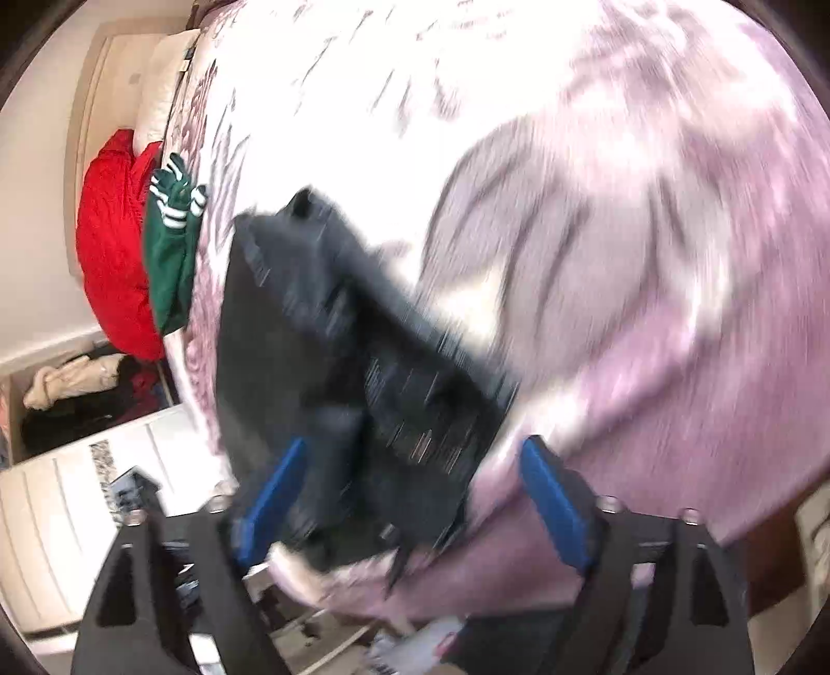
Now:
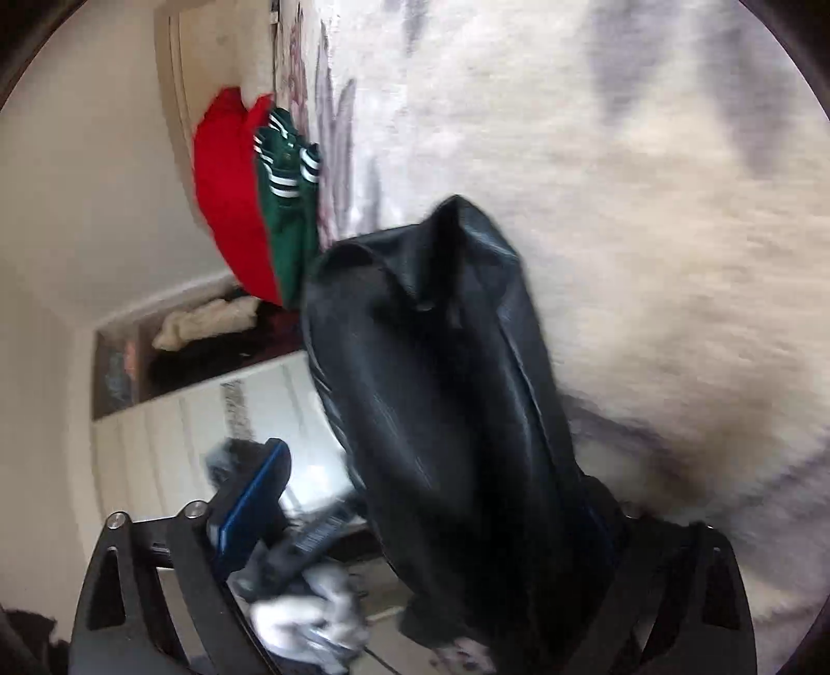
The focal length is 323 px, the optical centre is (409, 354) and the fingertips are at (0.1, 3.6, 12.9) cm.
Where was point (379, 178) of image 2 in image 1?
[257, 199]
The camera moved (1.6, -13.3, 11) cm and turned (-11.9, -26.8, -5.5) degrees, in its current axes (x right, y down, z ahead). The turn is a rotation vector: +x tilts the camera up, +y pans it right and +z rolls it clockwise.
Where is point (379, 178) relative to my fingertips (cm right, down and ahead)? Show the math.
Match in image 1: (257, 199)
Lens distortion: too large to triangulate
Depth ≈ 21.7 cm
Right of the camera ≈ -2.3 cm
Down from the camera ≈ -13.2 cm
From the fingertips = (right, down, depth) - fingertips = (-2.3, -13.2, 21.7) - (0.1, 3.6, 12.9) = (-2.4, -16.8, 8.8) cm
Would closing now pinch that exact spot? no
